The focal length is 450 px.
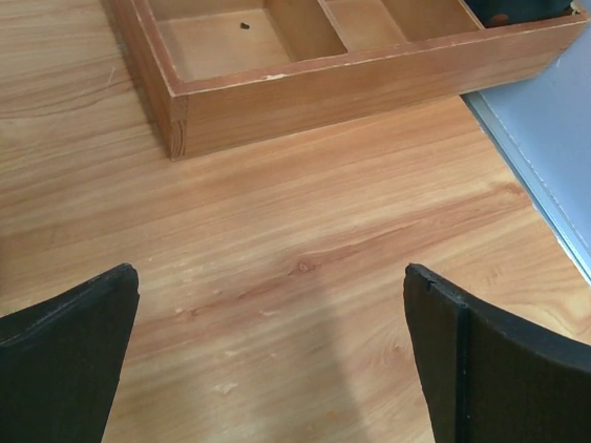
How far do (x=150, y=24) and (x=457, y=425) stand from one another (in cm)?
18.4

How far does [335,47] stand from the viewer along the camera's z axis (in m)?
0.219

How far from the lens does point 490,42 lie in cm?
24.4

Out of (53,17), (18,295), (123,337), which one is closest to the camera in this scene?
(123,337)

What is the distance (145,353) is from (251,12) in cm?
20.3

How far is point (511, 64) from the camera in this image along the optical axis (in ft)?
0.911

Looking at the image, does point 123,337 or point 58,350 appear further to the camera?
point 123,337

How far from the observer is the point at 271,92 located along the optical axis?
0.662 ft

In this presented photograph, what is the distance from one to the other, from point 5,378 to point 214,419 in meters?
0.109

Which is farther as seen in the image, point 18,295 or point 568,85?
point 568,85

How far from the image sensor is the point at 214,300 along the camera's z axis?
19.5 centimetres

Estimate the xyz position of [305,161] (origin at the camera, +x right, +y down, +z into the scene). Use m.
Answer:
(0.005, -0.032, 0.238)

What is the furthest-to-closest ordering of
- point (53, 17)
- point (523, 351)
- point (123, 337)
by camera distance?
point (53, 17)
point (123, 337)
point (523, 351)

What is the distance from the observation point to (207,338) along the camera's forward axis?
0.615 feet

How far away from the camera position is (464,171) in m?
0.262

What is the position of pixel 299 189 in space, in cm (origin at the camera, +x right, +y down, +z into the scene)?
(0.2, -1.6, 23.0)

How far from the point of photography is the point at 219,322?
19.1cm

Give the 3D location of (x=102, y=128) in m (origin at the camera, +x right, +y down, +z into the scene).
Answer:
(-0.094, -0.045, 0.217)

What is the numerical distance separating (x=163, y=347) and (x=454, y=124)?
0.209m

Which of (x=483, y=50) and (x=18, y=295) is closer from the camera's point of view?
(x=18, y=295)

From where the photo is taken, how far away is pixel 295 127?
238mm

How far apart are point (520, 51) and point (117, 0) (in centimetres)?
22.7

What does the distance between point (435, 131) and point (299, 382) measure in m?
0.167
